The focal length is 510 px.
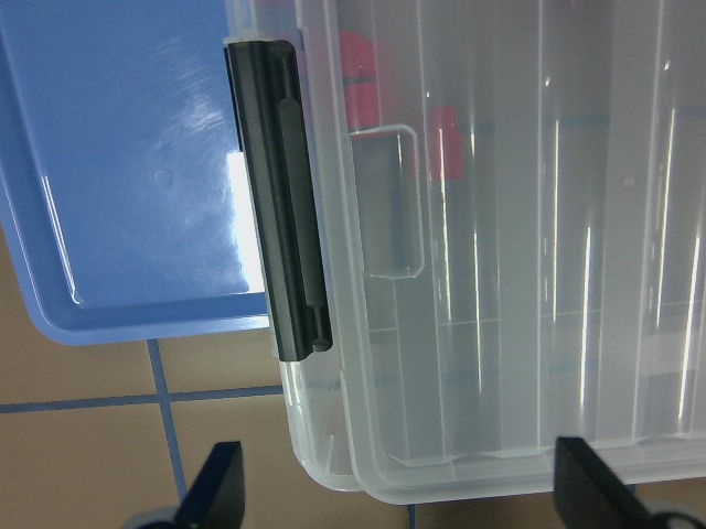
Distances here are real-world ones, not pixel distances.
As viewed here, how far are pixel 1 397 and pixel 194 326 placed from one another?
0.741 ft

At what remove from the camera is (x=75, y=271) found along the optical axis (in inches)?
18.20

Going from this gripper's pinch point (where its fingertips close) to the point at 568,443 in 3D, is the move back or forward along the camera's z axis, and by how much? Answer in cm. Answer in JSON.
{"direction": "back", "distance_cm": 2.3}

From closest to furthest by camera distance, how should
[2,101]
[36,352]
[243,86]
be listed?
[243,86]
[2,101]
[36,352]

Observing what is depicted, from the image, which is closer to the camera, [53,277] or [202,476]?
[202,476]

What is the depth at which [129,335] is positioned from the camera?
45.6 cm

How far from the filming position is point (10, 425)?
51.3 centimetres

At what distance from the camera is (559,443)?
0.141 metres

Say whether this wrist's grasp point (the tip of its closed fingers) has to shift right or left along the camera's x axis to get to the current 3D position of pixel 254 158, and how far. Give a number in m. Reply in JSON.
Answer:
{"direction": "left", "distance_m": 0.065}

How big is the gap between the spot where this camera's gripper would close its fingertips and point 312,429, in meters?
0.177

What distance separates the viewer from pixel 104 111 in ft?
1.387

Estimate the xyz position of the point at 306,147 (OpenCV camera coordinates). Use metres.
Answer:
(-0.027, -0.064, 0.274)

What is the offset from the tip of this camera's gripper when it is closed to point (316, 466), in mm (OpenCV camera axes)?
(-38, 71, 168)

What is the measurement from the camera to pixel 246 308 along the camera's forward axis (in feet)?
1.512

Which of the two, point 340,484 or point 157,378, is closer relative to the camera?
point 340,484

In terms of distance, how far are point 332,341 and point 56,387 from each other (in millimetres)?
347

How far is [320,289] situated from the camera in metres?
0.295

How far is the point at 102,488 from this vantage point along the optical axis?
53.7 centimetres

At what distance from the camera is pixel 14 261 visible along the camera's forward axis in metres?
0.432

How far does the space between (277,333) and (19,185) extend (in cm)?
28.6

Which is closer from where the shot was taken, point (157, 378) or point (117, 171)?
point (117, 171)

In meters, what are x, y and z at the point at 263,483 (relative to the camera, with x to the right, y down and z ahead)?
(-0.097, 0.228, 0.537)

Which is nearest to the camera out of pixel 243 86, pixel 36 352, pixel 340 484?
pixel 243 86

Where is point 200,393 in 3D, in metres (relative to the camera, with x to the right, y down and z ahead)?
(-0.154, 0.126, 0.505)

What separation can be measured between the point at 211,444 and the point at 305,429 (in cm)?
24.4

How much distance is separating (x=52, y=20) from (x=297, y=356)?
13.29 inches

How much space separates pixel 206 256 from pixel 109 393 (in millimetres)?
178
